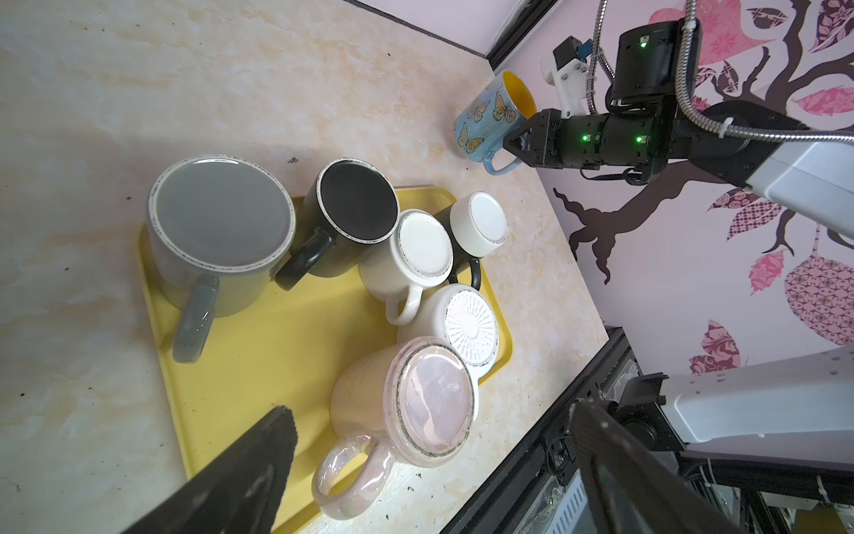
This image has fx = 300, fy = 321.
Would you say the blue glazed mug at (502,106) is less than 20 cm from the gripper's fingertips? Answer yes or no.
no
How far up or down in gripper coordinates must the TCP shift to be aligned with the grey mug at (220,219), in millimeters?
Go 25 mm up.
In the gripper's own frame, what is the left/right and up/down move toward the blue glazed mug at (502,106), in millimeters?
Shift 108 mm right and 73 mm up.
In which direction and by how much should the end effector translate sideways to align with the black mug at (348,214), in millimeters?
From here, 68 mm left.
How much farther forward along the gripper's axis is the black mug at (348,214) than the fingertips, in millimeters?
181 mm along the approach axis.
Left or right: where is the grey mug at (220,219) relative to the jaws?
Pretty sure it's left.
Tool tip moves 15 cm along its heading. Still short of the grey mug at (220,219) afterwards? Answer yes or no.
no
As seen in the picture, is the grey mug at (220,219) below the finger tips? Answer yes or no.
No.
